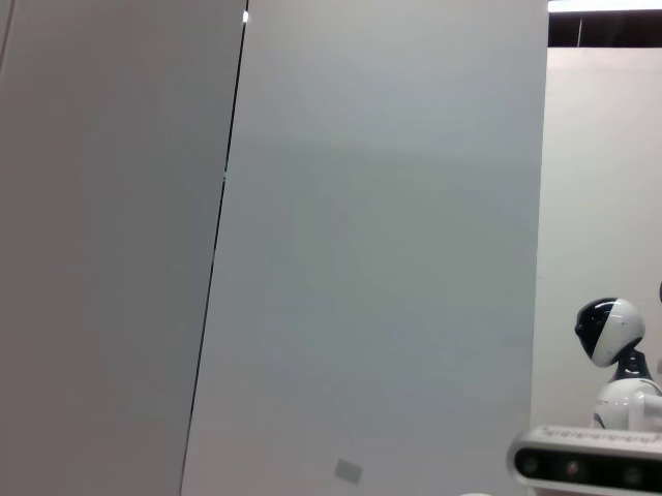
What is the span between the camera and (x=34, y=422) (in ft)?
1.59

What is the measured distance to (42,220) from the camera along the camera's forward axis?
482mm

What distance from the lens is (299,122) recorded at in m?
0.83

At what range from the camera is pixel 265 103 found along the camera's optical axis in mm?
847

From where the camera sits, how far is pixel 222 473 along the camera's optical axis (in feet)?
2.46

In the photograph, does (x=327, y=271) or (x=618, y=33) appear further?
(x=618, y=33)

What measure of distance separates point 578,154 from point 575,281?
535mm

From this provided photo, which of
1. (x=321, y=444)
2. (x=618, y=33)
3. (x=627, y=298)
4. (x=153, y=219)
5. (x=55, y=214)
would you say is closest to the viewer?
(x=55, y=214)

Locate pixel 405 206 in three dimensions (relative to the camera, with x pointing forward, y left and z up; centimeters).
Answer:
(79.5, -10.4, 5.6)

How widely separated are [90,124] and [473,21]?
0.53 m

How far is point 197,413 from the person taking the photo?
30.22 inches

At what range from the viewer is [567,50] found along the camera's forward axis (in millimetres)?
2729

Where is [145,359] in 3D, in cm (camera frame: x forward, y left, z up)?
(65.0, 18.3, -11.2)

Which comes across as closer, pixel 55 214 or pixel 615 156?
pixel 55 214

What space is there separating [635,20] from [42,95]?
4.32 meters

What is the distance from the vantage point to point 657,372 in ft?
6.90

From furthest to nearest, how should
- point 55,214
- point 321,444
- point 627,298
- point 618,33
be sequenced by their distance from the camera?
point 618,33 → point 627,298 → point 321,444 → point 55,214

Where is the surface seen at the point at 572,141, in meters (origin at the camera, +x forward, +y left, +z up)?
(2.626, -1.029, 0.453)

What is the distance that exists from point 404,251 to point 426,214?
0.180 feet

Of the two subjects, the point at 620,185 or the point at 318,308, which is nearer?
the point at 318,308

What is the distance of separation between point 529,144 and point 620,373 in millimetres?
1346

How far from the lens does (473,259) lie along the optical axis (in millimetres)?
770

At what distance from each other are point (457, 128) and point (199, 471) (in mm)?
530
